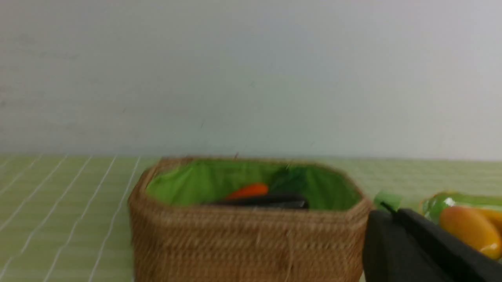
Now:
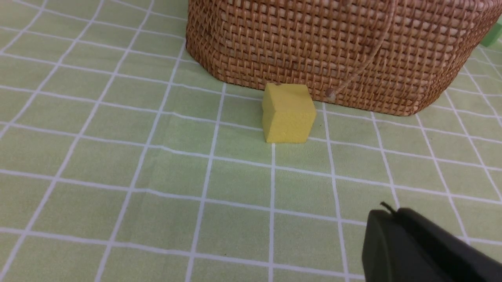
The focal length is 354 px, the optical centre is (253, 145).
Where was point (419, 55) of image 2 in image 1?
[324, 266]
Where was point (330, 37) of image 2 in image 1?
[251, 266]
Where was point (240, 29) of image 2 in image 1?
[177, 272]
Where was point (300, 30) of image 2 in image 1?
[225, 266]
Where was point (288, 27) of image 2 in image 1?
[215, 265]
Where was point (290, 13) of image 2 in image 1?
[214, 256]
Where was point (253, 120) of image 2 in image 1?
out of view
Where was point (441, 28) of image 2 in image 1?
[333, 244]
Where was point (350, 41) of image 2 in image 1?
[267, 266]
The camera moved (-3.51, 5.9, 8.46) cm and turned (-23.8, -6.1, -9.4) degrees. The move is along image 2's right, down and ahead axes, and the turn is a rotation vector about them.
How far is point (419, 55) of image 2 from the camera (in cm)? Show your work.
Same point in image 1: (324, 266)
Lens distortion: small
Corrected for the turn = (324, 266) rotated by (23.8, 6.1, 9.4) degrees = (351, 129)
Disparity in y = 129 - 55 = 74 px
Pixels from centre = 129 - 145 = -16 px
Depth = (focal length × move down - pixels from centre × move ahead) / disparity = (354 × 5.9 - (-16) × 8.46) / 74 = (2088.6 - (-135.36)) / 74 = 2223.96 / 74 = 30.1 cm
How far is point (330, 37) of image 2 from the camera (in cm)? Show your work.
Same point in image 1: (251, 266)
Lens distortion: small
Corrected for the turn = (251, 266) rotated by (23.8, 6.1, 9.4) degrees = (281, 116)
Disparity in y = 116 - 37 = 79 px
Pixels from centre = 116 - 145 = -29 px
Depth = (focal length × move down - pixels from centre × move ahead) / disparity = (354 × 5.9 - (-29) × 8.46) / 79 = (2088.6 - (-245.34)) / 79 = 2333.94 / 79 = 29.5 cm
